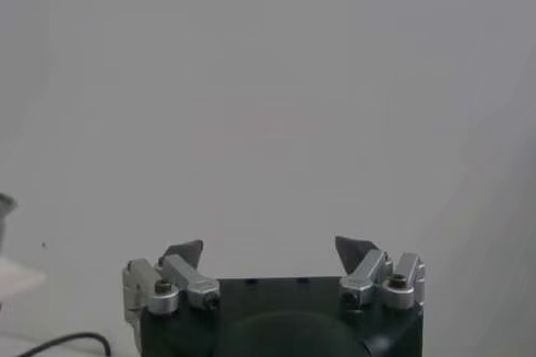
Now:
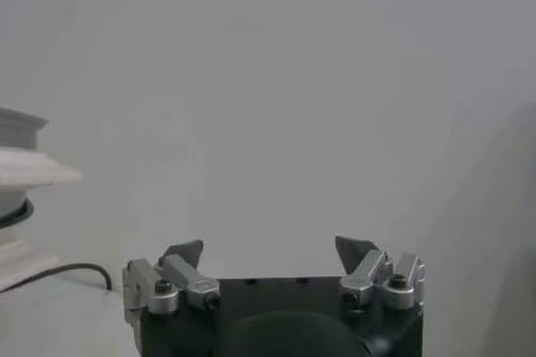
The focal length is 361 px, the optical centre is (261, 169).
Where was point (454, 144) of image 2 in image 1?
[475, 177]
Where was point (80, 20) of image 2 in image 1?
[68, 71]
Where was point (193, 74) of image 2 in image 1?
[187, 120]
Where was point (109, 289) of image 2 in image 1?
[108, 356]
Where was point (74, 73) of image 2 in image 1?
[64, 126]
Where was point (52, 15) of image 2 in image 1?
[40, 68]
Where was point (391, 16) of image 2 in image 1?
[395, 44]
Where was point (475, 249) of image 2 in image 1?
[508, 293]
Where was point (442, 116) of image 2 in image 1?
[459, 147]
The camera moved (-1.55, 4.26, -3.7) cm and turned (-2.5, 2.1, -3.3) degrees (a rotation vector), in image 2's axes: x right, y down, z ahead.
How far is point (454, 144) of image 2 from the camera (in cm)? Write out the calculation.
Match in image 1: (475, 177)
Lens distortion: small
Corrected for the turn = (475, 177) rotated by (2.5, -2.1, 3.3) degrees = (457, 173)
Parallax in y = 173 - 144 = 29 px
Pixels from centre = 173 - 169 = 4 px
Depth = (focal length * move down - pixels from centre * move ahead) / parallax = (361 * 4.26 - 4 * (-3.7)) / 29 = (1537.86 - (-14.8)) / 29 = 1552.66 / 29 = 53.5 cm
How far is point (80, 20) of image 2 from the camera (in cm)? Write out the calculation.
Match in image 1: (68, 71)
Lens distortion: small
Corrected for the turn = (68, 71) rotated by (2.5, -2.1, 3.3) degrees = (55, 40)
Parallax in x = 55 - 80 = -25 px
Pixels from centre = 55 - 261 = -206 px
Depth = (focal length * move right - pixels from centre * move ahead) / parallax = (361 * (-1.55) - (-206) * (-3.7)) / (-25) = (-559.55 - 762.2) / (-25) = -1321.75 / (-25) = 52.9 cm
